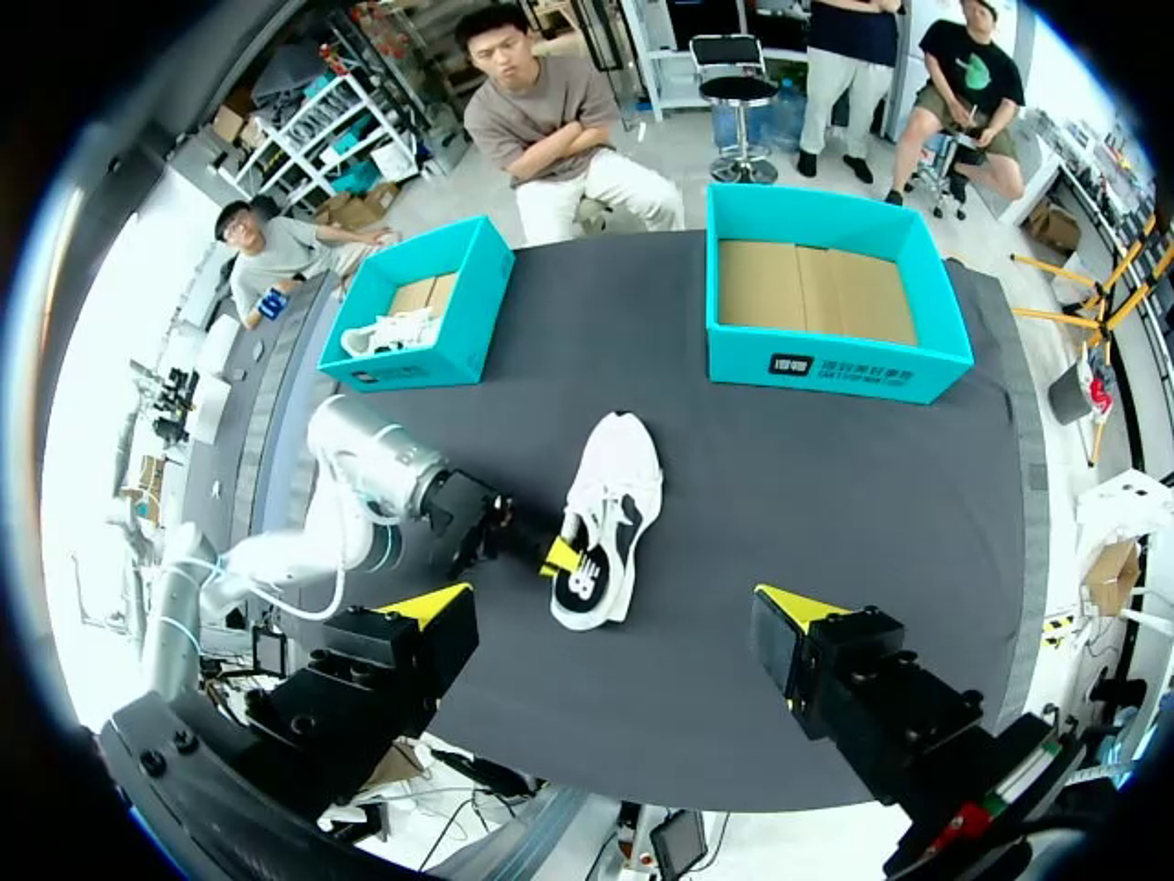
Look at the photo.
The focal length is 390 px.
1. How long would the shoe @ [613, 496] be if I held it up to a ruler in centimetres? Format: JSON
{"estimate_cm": 27.3}
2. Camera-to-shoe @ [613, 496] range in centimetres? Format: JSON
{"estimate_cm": 46.3}
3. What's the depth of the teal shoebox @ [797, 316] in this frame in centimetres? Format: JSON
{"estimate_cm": 54.0}
